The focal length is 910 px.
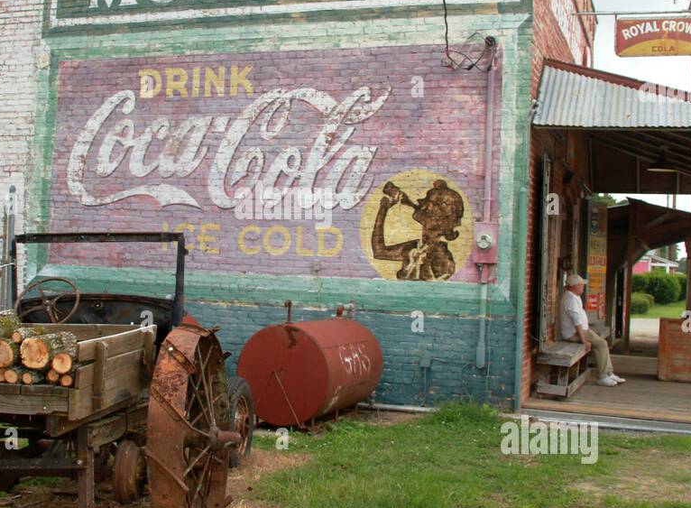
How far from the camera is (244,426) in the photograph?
769cm

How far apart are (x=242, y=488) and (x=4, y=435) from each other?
2.14 metres

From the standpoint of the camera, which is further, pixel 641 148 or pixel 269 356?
pixel 641 148

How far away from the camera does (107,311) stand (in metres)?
7.37

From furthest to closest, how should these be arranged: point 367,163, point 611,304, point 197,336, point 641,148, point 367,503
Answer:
point 611,304
point 641,148
point 367,163
point 367,503
point 197,336

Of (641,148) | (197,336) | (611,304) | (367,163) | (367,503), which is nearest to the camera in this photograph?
(197,336)

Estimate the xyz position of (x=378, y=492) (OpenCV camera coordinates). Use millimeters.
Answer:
(233, 1711, 6568)

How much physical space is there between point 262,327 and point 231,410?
4.06 meters

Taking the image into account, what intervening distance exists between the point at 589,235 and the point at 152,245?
25.3 ft

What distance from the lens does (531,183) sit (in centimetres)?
1071

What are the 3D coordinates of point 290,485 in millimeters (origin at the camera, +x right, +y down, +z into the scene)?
(-415, 1751, 6860)

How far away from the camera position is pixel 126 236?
6642 mm

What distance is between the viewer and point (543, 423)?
9766mm

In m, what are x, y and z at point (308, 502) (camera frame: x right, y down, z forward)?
(-0.26, 1.73, 6.36)

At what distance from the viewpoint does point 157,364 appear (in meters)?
5.12

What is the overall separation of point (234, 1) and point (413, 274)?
13.5 ft

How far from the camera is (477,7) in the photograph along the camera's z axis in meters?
10.6

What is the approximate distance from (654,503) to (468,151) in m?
4.74

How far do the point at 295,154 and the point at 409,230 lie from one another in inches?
66.2

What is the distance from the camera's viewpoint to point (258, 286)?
11019 mm

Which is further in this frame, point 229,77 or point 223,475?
point 229,77

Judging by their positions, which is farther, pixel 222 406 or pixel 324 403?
pixel 324 403

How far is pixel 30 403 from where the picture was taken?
4.74m
